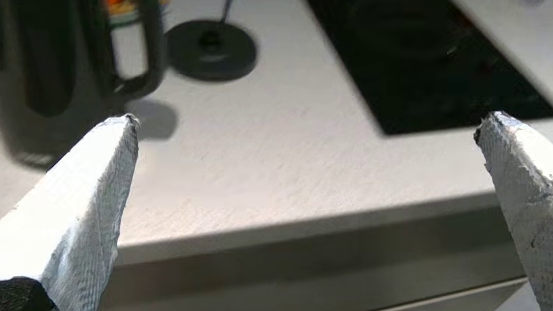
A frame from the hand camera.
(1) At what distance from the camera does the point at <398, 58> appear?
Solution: Relative to the camera, the point at <398, 58> sits at a depth of 72cm.
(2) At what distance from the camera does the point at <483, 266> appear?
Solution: Relative to the camera, the point at <483, 266> sits at a depth of 73cm.
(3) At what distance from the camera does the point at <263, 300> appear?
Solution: Relative to the camera, the point at <263, 300> sits at a depth of 63cm.
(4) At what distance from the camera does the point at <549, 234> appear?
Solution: Relative to the camera, the point at <549, 234> sits at a depth of 9cm.
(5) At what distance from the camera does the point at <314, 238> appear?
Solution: Relative to the camera, the point at <314, 238> sits at a depth of 54cm.
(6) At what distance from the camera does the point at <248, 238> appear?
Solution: Relative to the camera, the point at <248, 238> sits at a depth of 49cm.
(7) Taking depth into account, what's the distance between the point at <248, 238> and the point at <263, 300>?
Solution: The point at <248, 238> and the point at <263, 300> are 18cm apart.
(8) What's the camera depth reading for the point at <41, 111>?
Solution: The z-distance from the camera to the point at <41, 111> is 43cm.
